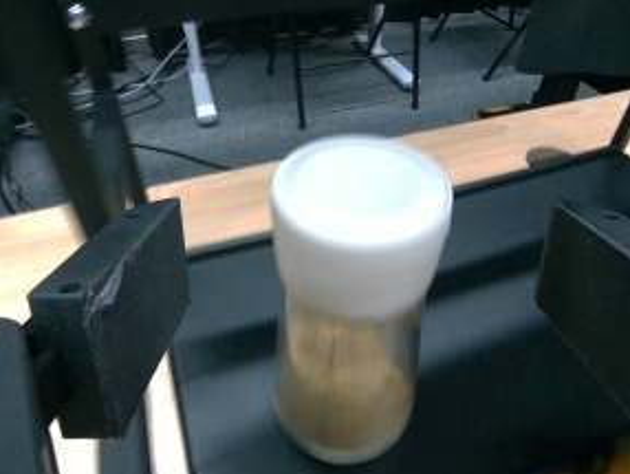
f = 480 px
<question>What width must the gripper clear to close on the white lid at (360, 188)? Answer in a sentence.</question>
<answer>The white lid at (360, 188) is approximately 5.0 cm in width.</answer>
